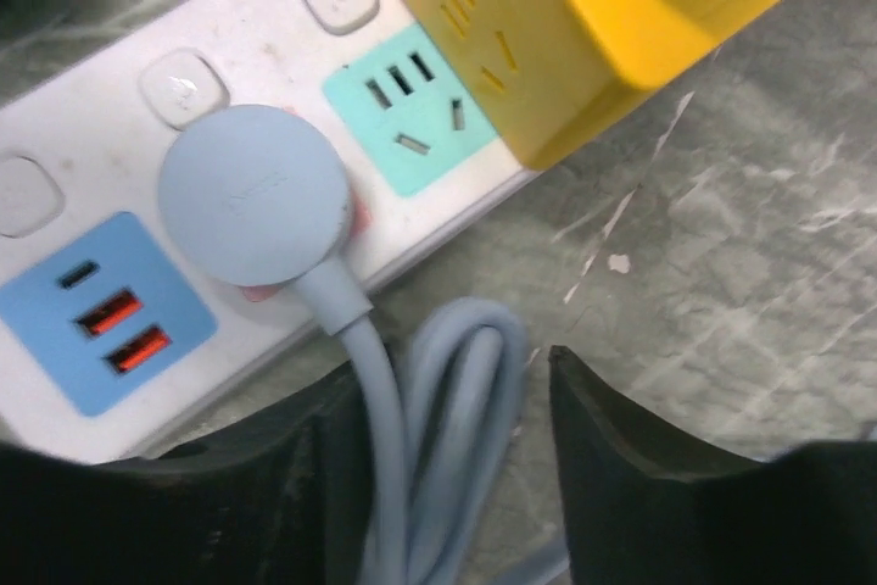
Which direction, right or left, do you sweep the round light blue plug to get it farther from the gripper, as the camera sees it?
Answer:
Left.
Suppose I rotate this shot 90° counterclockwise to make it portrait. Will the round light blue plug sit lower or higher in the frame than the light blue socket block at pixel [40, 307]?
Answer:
Higher.
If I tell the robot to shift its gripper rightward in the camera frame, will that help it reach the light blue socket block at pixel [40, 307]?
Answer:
No.
